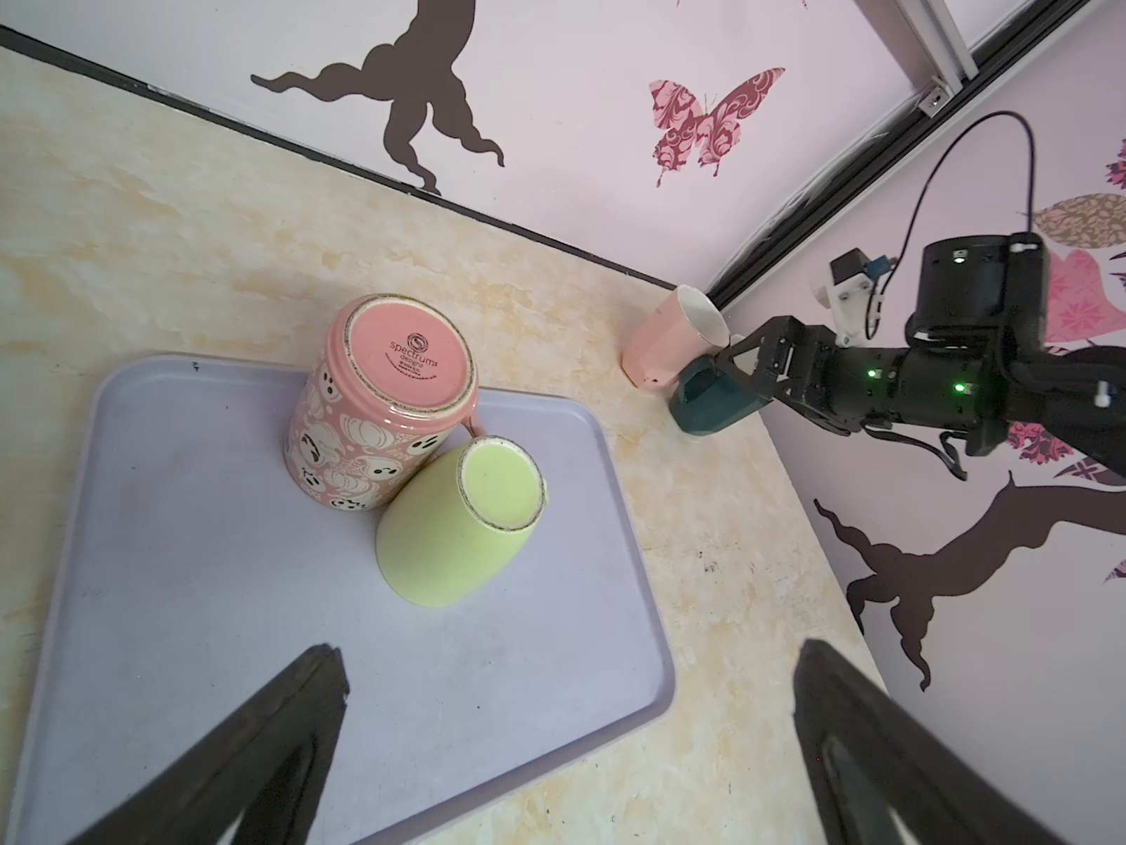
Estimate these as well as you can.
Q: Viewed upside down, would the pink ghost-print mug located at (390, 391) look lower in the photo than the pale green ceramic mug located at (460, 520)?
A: yes
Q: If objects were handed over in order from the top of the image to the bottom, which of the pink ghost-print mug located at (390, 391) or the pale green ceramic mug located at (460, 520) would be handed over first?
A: the pink ghost-print mug
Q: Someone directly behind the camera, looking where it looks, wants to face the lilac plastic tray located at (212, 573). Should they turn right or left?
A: left
